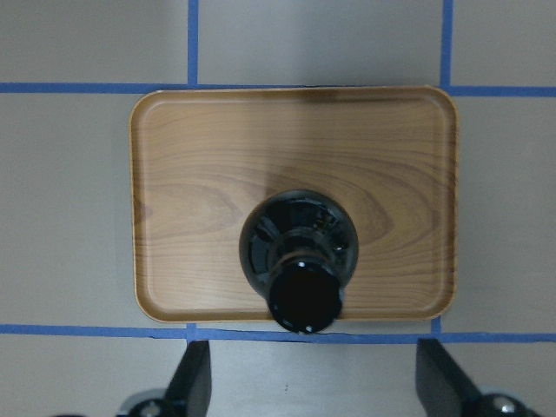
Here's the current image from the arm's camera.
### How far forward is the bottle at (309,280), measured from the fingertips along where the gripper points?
0.8 inches

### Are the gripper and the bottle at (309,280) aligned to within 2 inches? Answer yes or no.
yes

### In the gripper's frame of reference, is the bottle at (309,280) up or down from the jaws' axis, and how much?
1.0 inches up

